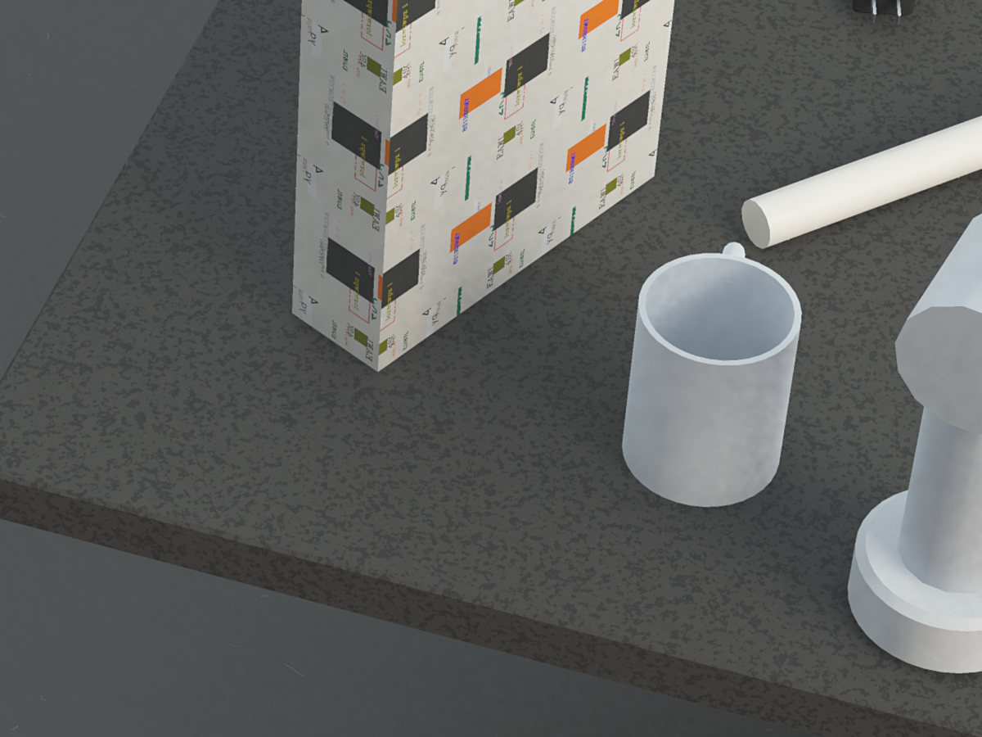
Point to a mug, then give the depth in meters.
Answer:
(703,403), 1.718 meters

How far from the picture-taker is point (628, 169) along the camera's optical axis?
1899mm

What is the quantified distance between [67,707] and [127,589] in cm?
10.7

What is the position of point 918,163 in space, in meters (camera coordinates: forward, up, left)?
(1.907, 0.100, -0.209)

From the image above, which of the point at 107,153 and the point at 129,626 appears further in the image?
the point at 107,153

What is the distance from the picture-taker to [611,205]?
190.5 cm

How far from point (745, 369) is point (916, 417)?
139 mm

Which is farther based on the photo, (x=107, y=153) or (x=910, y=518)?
(x=107, y=153)

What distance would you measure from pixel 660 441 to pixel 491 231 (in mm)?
147

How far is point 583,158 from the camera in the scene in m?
1.858

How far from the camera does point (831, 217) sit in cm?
189.0

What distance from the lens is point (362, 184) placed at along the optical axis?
174.6 centimetres

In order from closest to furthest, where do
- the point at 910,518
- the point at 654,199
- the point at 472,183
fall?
the point at 910,518 → the point at 472,183 → the point at 654,199

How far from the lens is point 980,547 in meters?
1.666

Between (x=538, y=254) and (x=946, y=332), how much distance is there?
0.339m

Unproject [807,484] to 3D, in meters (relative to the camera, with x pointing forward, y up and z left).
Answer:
(1.777, -0.053, -0.144)

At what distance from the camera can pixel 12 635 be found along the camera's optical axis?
2.495 metres

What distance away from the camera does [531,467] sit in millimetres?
1775
